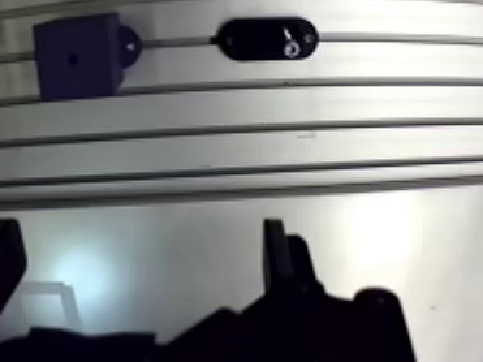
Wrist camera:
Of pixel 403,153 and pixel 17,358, pixel 17,358 is higher.
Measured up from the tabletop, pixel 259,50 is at 1.6 centimeters.
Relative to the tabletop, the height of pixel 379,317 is 44.3 centimeters.
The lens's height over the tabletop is 53.4 centimeters.
